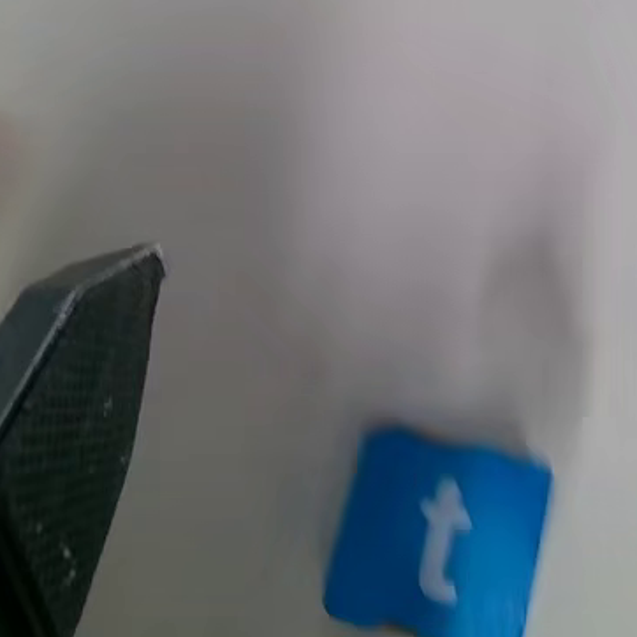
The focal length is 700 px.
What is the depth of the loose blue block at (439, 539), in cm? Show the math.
Actual size ≈ 3.0 cm
Endpoints: (344, 520), (535, 558)
Size in pixels = √((535 - 344)² + (558 - 520)²) = 195 px
Distance = focal length · actual size / size in pixels = 700 · 3.0 / 195 = 10.8 cm
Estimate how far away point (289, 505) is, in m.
0.11
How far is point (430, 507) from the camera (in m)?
0.11
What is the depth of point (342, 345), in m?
0.12
